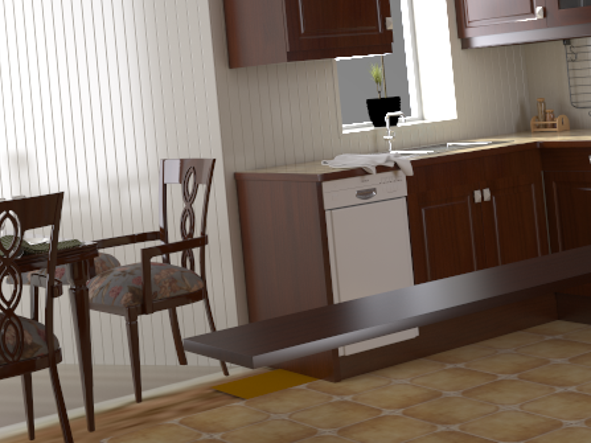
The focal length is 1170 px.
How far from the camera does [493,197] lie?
511 centimetres

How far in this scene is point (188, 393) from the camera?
473 cm

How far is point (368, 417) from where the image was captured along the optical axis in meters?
4.16

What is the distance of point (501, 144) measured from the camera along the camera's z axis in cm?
518

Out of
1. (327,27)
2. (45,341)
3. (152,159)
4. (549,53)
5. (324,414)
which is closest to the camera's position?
(45,341)

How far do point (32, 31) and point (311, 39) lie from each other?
4.61ft

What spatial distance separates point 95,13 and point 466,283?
342 cm

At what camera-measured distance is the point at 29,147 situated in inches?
211

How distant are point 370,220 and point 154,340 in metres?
1.19

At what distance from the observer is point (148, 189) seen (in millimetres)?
5142

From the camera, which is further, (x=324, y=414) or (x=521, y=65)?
(x=521, y=65)

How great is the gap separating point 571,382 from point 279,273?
1223mm

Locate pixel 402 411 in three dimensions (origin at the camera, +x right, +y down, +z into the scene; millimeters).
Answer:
(369, 651, 4188)

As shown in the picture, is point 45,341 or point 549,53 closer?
point 45,341

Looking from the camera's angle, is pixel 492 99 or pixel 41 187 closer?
pixel 41 187

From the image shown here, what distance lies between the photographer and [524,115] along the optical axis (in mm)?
6026

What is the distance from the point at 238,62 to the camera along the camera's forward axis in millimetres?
4918

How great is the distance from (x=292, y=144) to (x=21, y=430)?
168cm

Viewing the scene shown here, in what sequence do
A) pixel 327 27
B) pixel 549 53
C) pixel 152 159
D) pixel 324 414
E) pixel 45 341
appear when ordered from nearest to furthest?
1. pixel 45 341
2. pixel 324 414
3. pixel 327 27
4. pixel 152 159
5. pixel 549 53

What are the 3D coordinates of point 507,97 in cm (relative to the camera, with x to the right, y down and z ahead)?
(108, -63, 595)

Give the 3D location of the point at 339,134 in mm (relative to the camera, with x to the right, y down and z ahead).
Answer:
(199, -398, 5336)

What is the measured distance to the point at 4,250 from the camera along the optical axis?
3.08 m

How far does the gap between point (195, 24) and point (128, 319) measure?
1.62 metres
